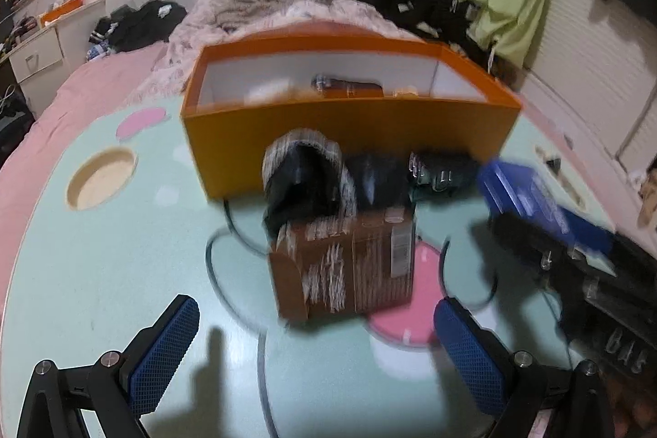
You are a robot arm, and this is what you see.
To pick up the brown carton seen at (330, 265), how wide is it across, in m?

0.042 m

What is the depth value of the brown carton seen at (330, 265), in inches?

4.3 in

